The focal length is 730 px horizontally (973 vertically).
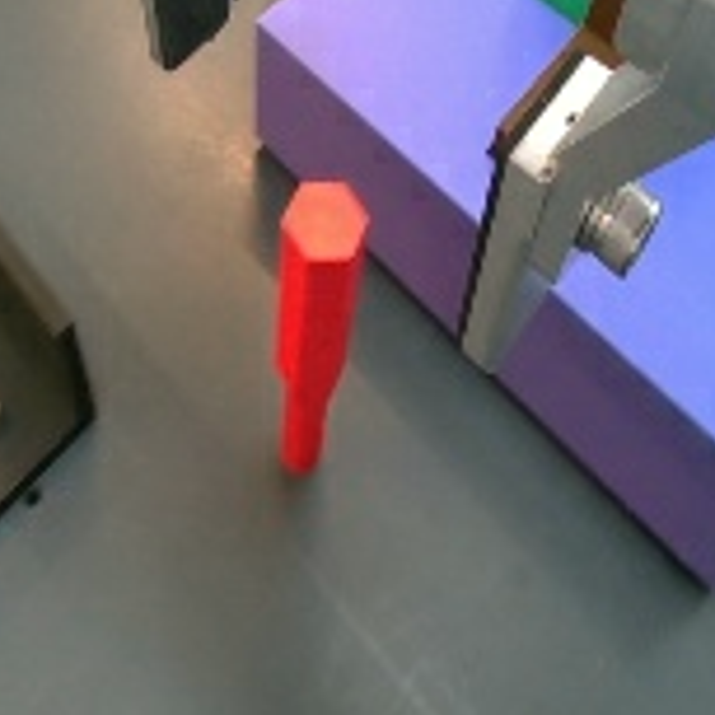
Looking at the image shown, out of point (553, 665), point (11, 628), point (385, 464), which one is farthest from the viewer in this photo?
point (385, 464)

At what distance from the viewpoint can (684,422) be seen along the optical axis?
0.24 metres

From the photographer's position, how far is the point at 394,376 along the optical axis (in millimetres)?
291

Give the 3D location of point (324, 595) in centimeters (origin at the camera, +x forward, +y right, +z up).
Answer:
(25.2, -1.2, -6.1)

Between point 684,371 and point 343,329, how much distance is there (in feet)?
0.37

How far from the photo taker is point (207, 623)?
0.795 feet

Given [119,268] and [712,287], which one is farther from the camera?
[119,268]

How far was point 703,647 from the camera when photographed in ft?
0.86

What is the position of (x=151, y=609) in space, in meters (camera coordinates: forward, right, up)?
(0.241, -0.069, -0.063)

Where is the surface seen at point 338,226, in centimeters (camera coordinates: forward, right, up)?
(19.0, -0.5, 2.6)

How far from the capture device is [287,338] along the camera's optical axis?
214 mm

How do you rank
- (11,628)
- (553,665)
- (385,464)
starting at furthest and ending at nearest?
(385,464), (553,665), (11,628)

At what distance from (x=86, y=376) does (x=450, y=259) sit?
0.14 m

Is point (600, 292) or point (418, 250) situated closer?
point (600, 292)

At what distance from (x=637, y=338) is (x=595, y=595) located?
0.231ft

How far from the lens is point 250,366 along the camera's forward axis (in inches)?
11.17

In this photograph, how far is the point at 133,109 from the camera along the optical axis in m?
0.33

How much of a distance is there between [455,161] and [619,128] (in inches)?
6.74

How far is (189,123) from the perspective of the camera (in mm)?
331

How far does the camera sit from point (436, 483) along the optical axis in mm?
275

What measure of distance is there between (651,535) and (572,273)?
81 millimetres

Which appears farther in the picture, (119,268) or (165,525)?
(119,268)

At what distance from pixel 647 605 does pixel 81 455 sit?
205 mm
